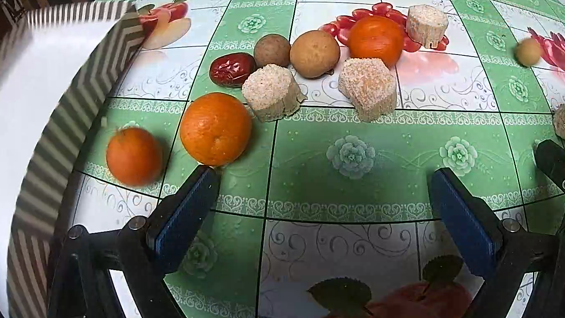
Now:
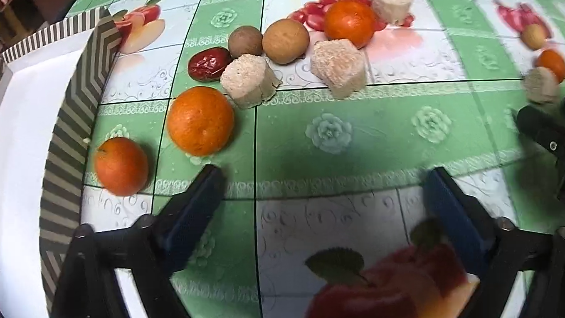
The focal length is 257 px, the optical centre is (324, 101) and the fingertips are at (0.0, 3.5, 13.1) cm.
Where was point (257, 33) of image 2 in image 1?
[285, 42]
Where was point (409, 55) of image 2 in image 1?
[441, 80]
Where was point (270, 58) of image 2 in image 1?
[297, 70]
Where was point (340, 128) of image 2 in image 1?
[363, 152]
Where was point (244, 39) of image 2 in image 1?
[271, 48]
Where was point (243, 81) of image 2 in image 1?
[265, 93]
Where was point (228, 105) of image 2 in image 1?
[247, 115]
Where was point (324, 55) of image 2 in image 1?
[354, 74]
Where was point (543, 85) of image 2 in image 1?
out of view
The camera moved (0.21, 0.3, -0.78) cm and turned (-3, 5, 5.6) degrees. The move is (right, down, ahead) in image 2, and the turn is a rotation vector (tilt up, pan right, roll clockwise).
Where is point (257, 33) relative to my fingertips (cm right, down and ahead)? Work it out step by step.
Same point in image 1: (285, 42)
Lens distortion: small
Corrected for the turn = (285, 42) rotated by (3, -5, -5.6) degrees = (255, 32)
Disparity in x = 255 - 257 = -2 px, too small to triangulate
Depth by eye ~ 14.6 cm
Right of the camera ~ -4.0 cm
Down from the camera ~ -4.1 cm
Offset = (right, down, depth) - fingertips = (-4.0, -4.1, 14.6) - (0.0, 3.5, 13.1) = (-4.0, -7.6, 1.5) cm
Between the fingers? no
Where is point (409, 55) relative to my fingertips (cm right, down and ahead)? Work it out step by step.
Same point in image 1: (441, 80)
Lens distortion: small
Corrected for the turn = (441, 80) rotated by (3, -5, -5.6) degrees = (412, 57)
Disparity in x = 412 - 409 = 3 px, too small to triangulate
Depth by eye ~ 16.3 cm
Right of the camera ~ 5.7 cm
Down from the camera ~ -3.1 cm
Offset = (right, down, depth) - fingertips = (5.7, -3.1, 16.3) - (0.0, 3.5, 13.1) = (5.7, -6.6, 3.2) cm
Between the fingers? no
